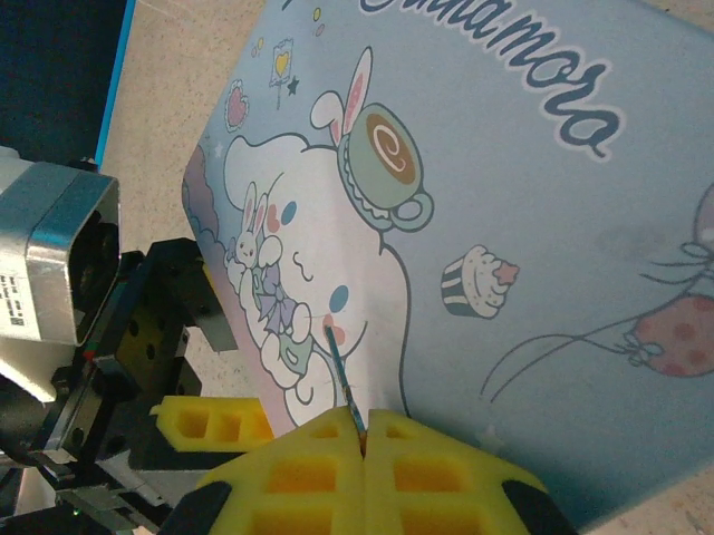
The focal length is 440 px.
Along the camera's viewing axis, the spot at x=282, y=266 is thirteen centimetres out.
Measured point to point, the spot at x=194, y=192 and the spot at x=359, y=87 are nine centimetres apart.
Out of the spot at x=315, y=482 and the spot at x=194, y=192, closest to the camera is the spot at x=315, y=482.
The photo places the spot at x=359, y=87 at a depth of eleven centimetres.
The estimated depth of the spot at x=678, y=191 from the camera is six centimetres.
